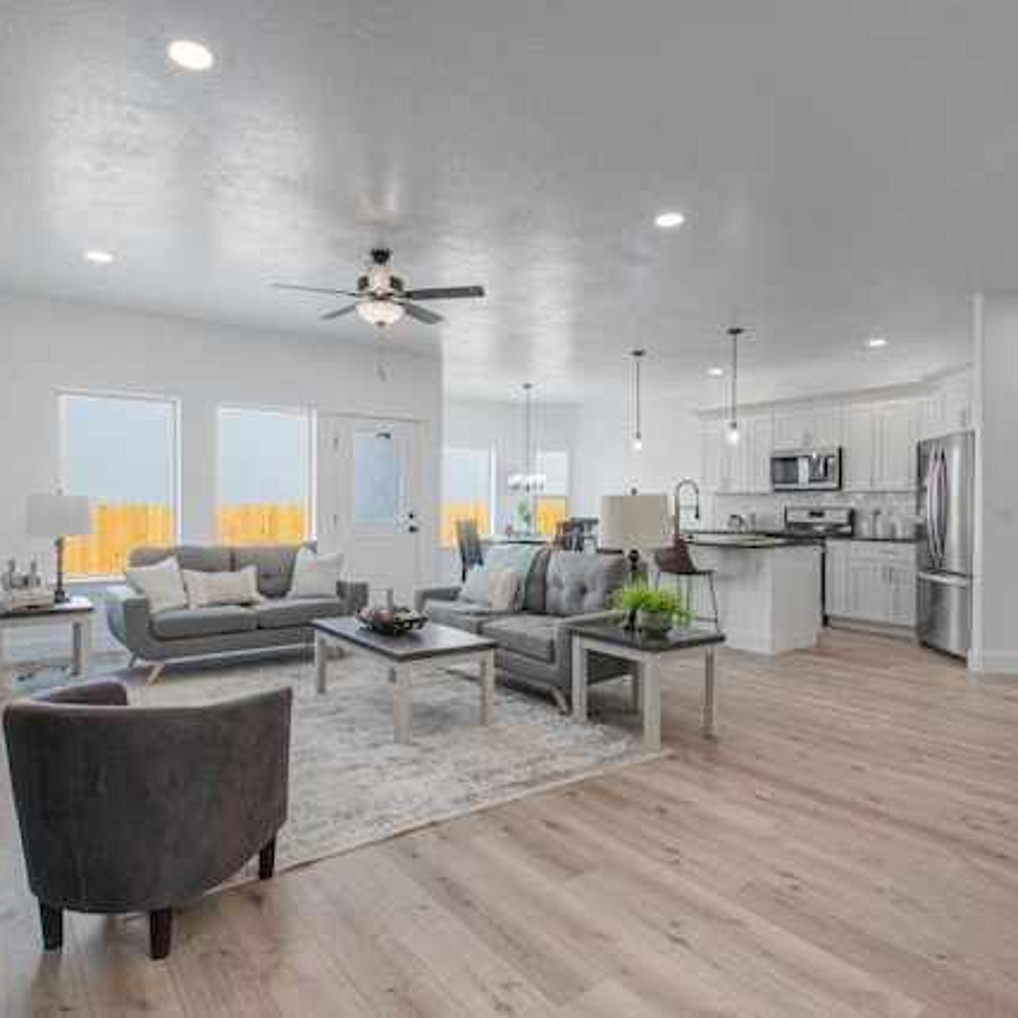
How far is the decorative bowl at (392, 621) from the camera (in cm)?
412.1
